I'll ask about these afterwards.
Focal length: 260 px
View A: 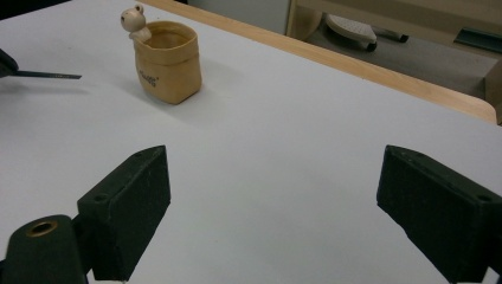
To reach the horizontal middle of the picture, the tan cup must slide right.
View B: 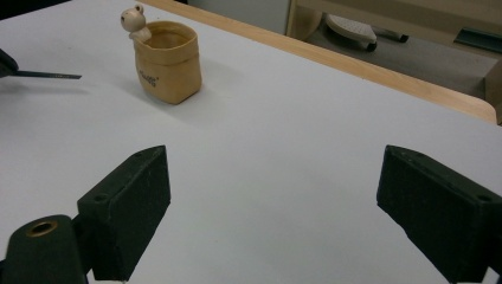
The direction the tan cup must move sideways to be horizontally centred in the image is right.
